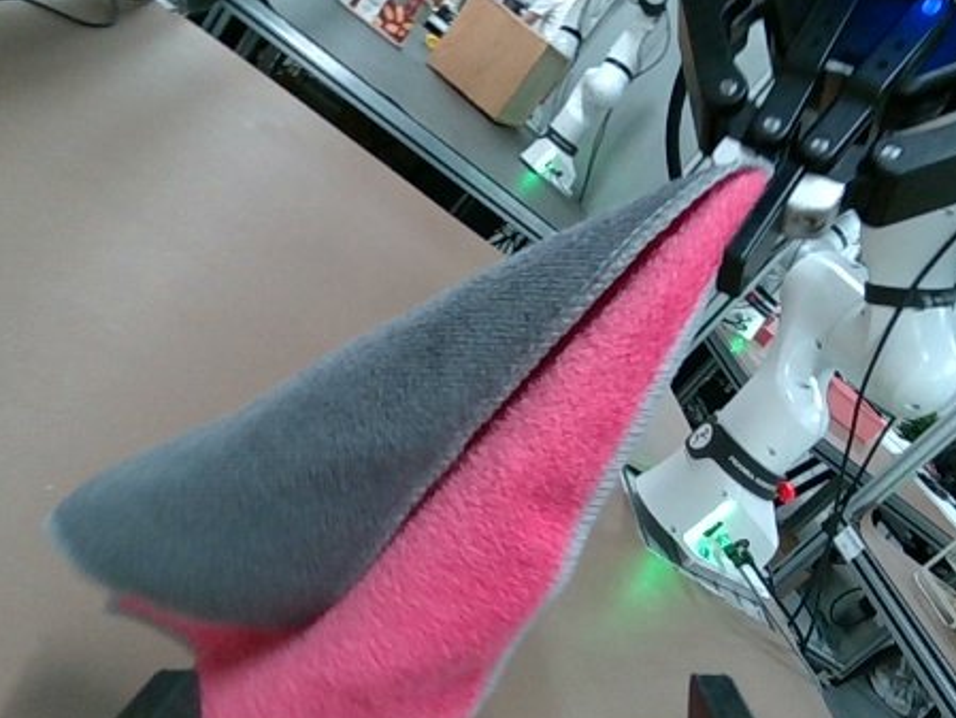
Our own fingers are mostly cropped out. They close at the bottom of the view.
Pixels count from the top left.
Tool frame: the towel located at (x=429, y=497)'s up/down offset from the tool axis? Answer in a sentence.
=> Seen from the wrist camera, the towel located at (x=429, y=497) sits off the gripper axis vertically, at 1.1 inches up.
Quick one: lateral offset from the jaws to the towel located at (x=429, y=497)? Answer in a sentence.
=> Relative to the jaws, the side-to-side position of the towel located at (x=429, y=497) is 0.3 inches left.
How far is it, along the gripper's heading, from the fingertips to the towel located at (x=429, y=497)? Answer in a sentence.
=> The along-axis distance from the fingertips to the towel located at (x=429, y=497) works out to 2.0 inches.
